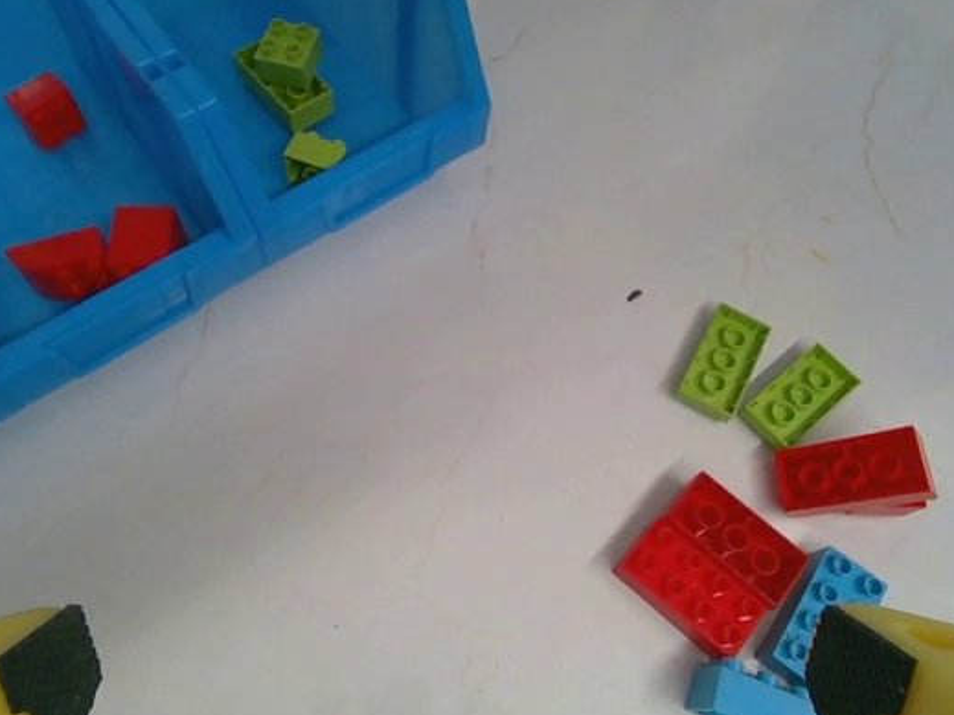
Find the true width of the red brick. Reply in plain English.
Around 3.3 cm, I'd say.
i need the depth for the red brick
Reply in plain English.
Depth: 34.9 cm.
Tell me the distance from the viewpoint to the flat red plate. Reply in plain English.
It's 34.1 cm away.
